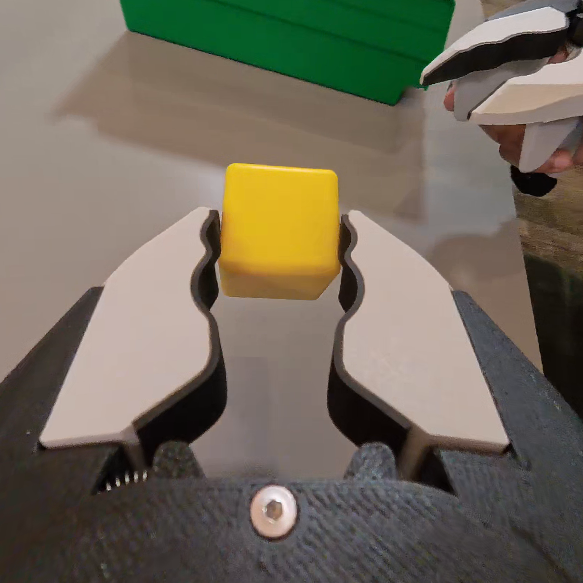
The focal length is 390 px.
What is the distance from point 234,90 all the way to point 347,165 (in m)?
0.12

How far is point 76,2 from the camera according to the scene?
1.110 feet

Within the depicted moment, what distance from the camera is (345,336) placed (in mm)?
82

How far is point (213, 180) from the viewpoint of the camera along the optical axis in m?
0.27

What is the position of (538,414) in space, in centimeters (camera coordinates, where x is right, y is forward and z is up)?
(4.1, 7.0, -2.0)

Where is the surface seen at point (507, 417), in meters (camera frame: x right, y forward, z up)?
(0.036, 0.070, -0.020)

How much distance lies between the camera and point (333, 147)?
0.31 meters

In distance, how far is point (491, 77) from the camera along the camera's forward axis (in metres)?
0.23

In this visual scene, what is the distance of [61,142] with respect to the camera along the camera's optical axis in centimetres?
26.0

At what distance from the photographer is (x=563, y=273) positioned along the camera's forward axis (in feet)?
1.28

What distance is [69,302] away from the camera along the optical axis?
0.697 ft

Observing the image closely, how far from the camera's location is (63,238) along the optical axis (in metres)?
0.23

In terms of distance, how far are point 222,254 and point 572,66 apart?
190 mm

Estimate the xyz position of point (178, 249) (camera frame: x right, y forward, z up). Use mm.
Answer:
(-31, 105, 13)
